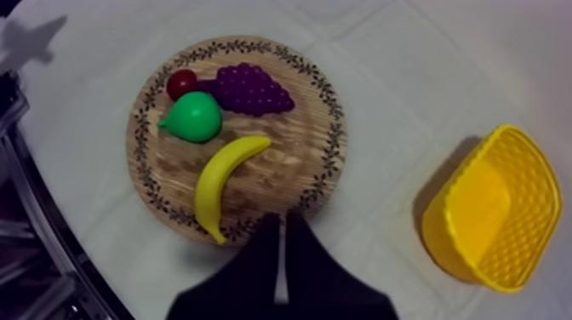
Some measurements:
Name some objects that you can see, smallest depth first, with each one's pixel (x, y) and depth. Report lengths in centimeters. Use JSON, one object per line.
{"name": "yellow toy banana", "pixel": [211, 181], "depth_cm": 38.0}
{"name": "green toy fruit", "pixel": [196, 117], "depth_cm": 38.6}
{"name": "red toy cherry", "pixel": [182, 82], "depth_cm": 40.8}
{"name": "purple toy grapes", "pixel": [246, 88], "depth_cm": 41.1}
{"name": "round wooden board", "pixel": [302, 165], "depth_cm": 43.8}
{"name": "yellow plastic basket", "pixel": [493, 221], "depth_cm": 46.1}

